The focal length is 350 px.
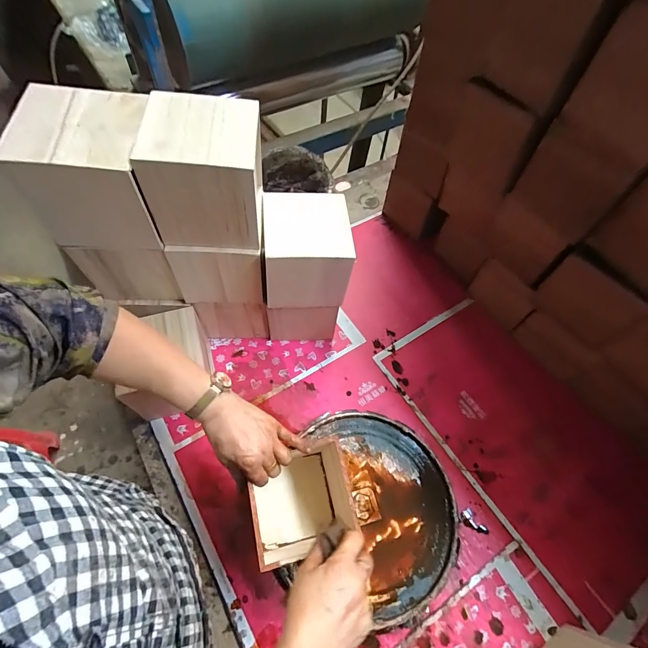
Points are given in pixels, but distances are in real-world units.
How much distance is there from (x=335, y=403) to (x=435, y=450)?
19.2 centimetres

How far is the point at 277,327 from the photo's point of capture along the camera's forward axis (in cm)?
65.4

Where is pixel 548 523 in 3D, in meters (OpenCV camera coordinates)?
(0.372, 0.330, 0.564)

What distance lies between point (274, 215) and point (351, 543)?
460mm

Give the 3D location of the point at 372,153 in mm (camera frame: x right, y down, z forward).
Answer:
(177, -625, 1293)

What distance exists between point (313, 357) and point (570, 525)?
0.508m

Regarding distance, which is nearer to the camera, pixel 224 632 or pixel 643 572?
pixel 224 632

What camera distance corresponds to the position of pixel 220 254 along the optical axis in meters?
0.476

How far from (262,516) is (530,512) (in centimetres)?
44.3

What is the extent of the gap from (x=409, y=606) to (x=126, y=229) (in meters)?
0.626

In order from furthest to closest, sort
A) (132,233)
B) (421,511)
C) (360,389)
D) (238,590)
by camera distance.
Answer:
(360,389) > (421,511) > (238,590) > (132,233)

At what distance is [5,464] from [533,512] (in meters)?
0.693

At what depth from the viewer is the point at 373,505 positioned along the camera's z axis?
543mm

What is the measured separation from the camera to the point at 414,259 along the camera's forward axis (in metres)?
0.827

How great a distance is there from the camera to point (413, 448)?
59.3cm

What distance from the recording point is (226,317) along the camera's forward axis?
618 millimetres

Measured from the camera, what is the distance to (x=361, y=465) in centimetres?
57.2

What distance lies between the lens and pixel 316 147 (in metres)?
0.934

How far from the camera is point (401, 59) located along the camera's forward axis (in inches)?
38.78

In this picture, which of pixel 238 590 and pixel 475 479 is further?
pixel 475 479

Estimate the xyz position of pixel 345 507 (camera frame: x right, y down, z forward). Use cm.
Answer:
(2.6, 22.2, 41.4)

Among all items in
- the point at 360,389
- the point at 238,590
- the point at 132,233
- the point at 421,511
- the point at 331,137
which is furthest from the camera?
the point at 331,137

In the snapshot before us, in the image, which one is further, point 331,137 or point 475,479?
point 331,137
